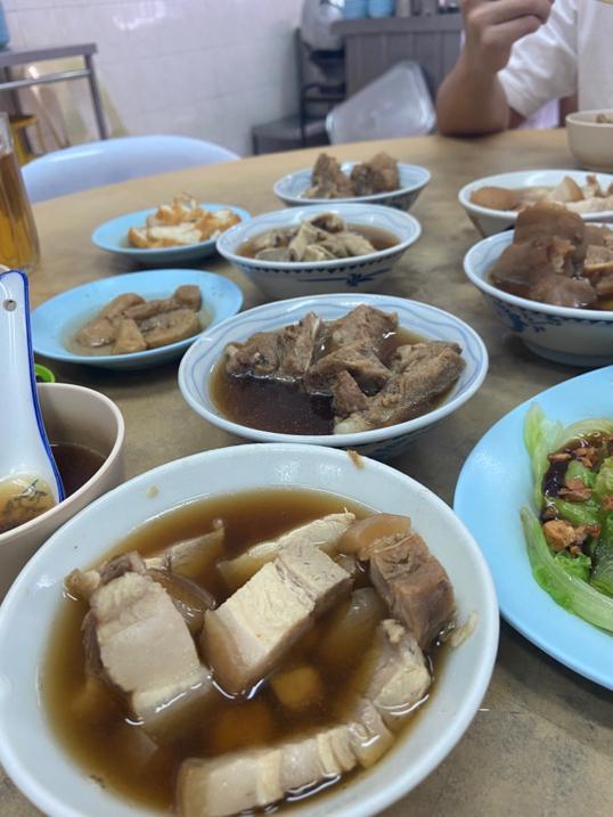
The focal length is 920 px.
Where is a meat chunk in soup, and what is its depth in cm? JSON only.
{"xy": [142, 640], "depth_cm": 28.6}
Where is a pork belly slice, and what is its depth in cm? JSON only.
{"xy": [317, 746], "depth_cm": 27.1}
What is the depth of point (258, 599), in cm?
30.4
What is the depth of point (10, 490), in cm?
37.1
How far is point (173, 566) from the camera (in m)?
0.328
